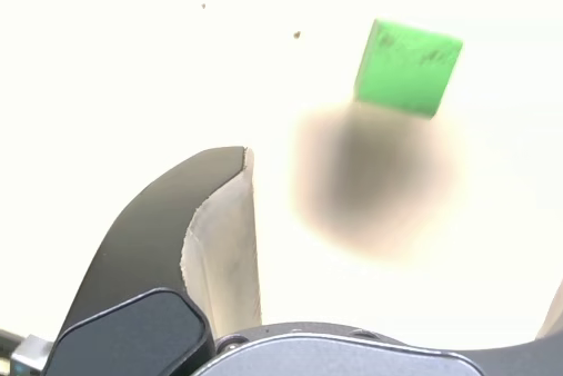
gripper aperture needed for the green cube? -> For the green cube, the width is 44 mm.
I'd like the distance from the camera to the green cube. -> The camera sees the green cube at a depth of 213 mm.
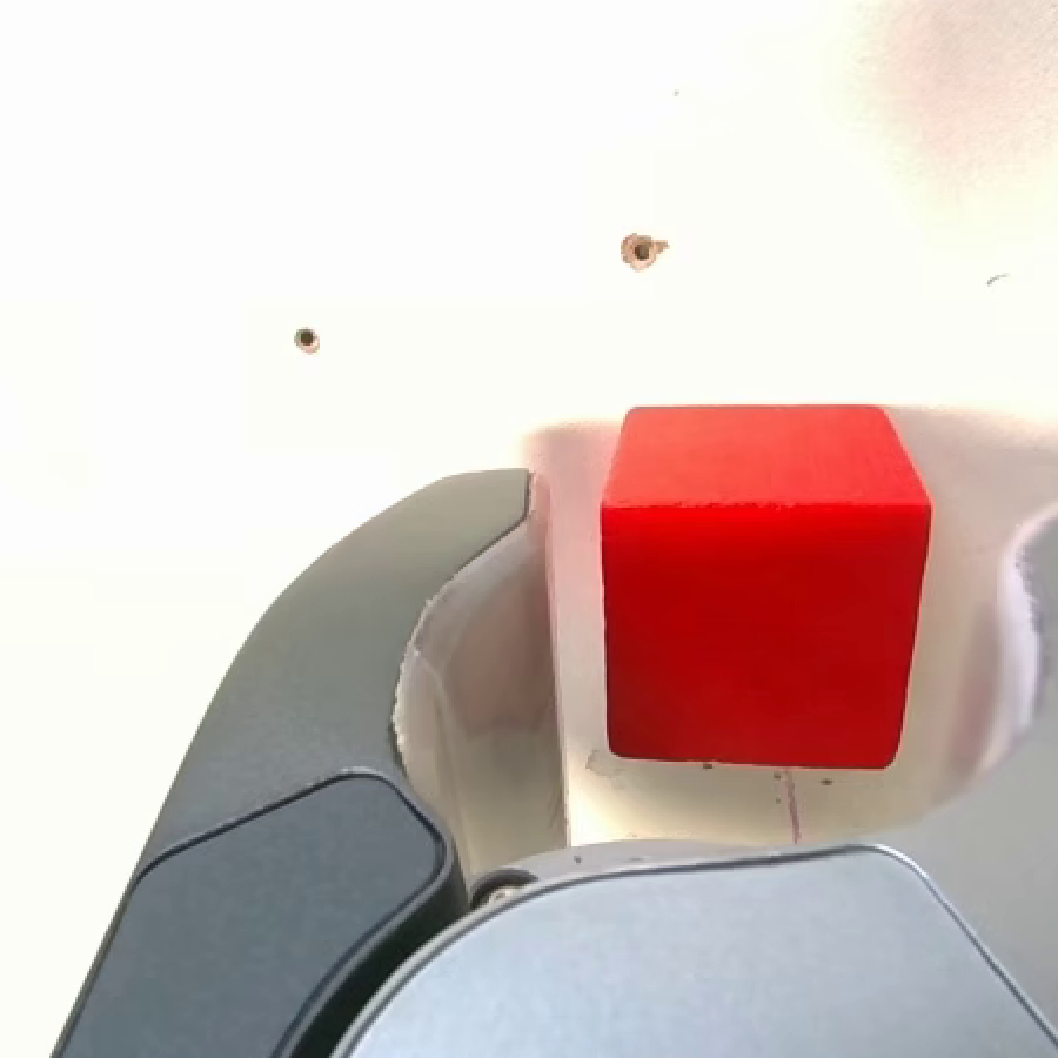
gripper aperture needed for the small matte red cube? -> For the small matte red cube, the width is 37 mm.
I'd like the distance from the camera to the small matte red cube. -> The camera sees the small matte red cube at a depth of 108 mm.
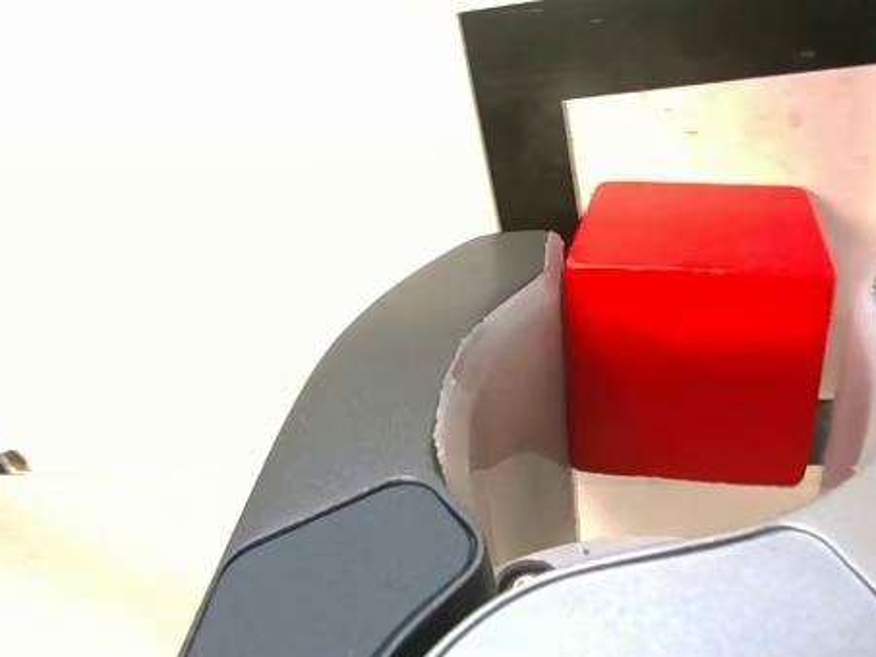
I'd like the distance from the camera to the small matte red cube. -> The camera sees the small matte red cube at a depth of 113 mm.
